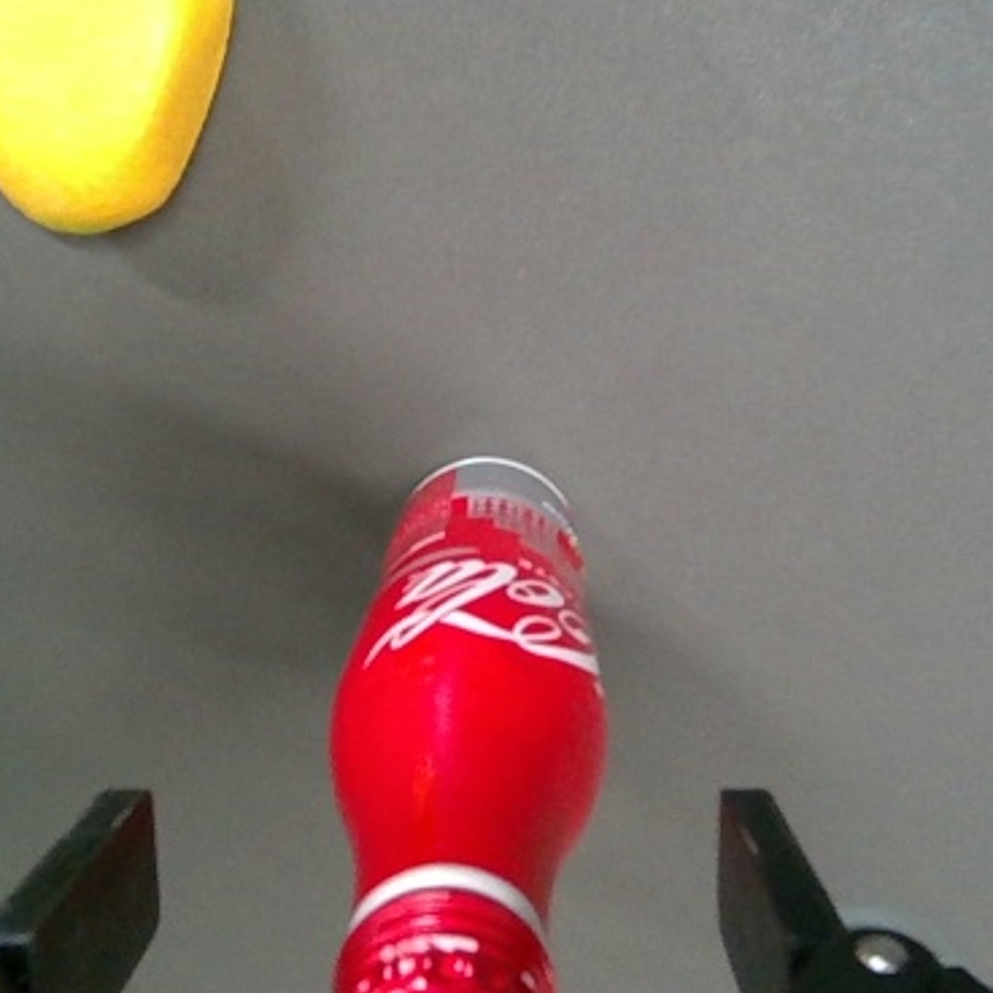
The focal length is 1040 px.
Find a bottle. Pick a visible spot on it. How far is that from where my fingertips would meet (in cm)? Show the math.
Where the fingertips would meet: at (424, 815), depth ≈ 15.5 cm
Bottle: at (468, 705), depth ≈ 14.2 cm
Ahead = object depth - fingertip depth = 14.2 - 15.5 = -1.3 cm
Right of the fingertips ≈ 0.7 cm
Down from the fingertips ≈ -1.9 cm
Total distance = √(ahead² + right² + down²) = √((-1.3)² + 0.7² + (-1.9)²) = 2.4 cm
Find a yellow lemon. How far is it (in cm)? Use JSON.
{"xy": [95, 25], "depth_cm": 20.9}
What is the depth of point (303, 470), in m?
0.28
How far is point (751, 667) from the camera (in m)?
0.29
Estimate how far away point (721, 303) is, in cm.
26.5
